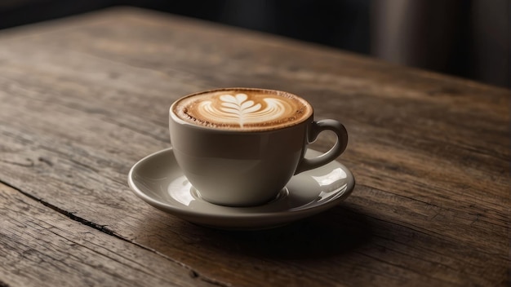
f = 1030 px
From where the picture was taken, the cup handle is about 699 millimetres away.
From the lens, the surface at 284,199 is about 698 millimetres away.
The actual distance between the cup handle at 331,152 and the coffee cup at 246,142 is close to 75 millimetres.
